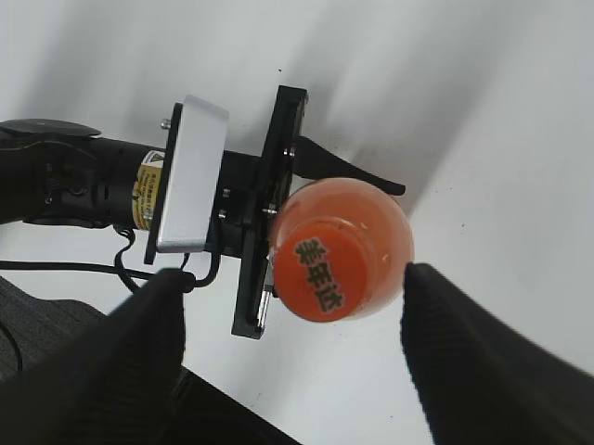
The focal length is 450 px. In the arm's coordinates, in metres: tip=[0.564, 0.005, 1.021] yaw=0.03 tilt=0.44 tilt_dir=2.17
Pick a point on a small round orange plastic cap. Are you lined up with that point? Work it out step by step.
Small round orange plastic cap: at (320, 264)
Going straight down, the gripper lands at: (303, 290)
Offset right in the picture ≈ 0.005 m
Offset up in the picture ≈ 0.008 m
Picture right, in the arm's axes = (cos(yaw), sin(yaw)) = (cos(0.03), sin(0.03)) = (1.000, 0.030)
Picture up, in the arm's axes = (-sin(yaw), cos(yaw)) = (-0.030, 1.000)
Move = offset right × picture right + offset up × picture up = 0.005 × (1.000, 0.030) + 0.008 × (-0.030, 1.000) = (0.005, 0.008) m
New position = tip + move = (0.564, 0.005) + (0.005, 0.008) = (0.569, 0.013) m
Length of the move = √(0.005² + 0.008²) = 0.009 m
Lined up (within 0.02 m)? 0.009 < 0.02, so yes
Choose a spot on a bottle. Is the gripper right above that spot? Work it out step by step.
Bottle: at (341, 241)
Going straight down, the gripper lands at: (303, 290)
Offset right in the picture ≈ 0.010 m
Offset up in the picture ≈ 0.015 m
Picture right, in the arm's axes = (cos(yaw), sin(yaw)) = (cos(0.03), sin(0.03)) = (1.000, 0.030)
Picture up, in the arm's axes = (-sin(yaw), cos(yaw)) = (-0.030, 1.000)
Move = offset right × picture right + offset up × picture up = 0.010 × (1.000, 0.030) + 0.015 × (-0.030, 1.000) = (0.010, 0.015) m
New position = tip + move = (0.564, 0.005) + (0.010, 0.015) = (0.574, 0.020) m
Length of the move = √(0.010² + 0.015²) = 0.018 m
Lined up (within 0.02 m)? 0.018 < 0.02, so yes
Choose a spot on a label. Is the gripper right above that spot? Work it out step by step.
Label: at (145, 189)
Going straight down, the gripper lands at: (303, 290)
Offset right in the picture ≈ -0.122 m
Offset up in the picture ≈ 0.026 m
Picture right, in the arm's axes = (cos(yaw), sin(yaw)) = (cos(0.03), sin(0.03)) = (1.000, 0.030)
Picture up, in the arm's axes = (-sin(yaw), cos(yaw)) = (-0.030, 1.000)
Move = offset right × picture right + offset up × picture up = -0.122 × (1.000, 0.030) + 0.026 × (-0.030, 1.000) = (-0.123, 0.022) m
New position = tip + move = (0.564, 0.005) + (-0.123, 0.022) = (0.441, 0.027) m
Length of the move = √((-0.123)² + 0.022²) = 0.125 m
Lined up (within 0.02 m)? 0.125 ≥ 0.02, so no
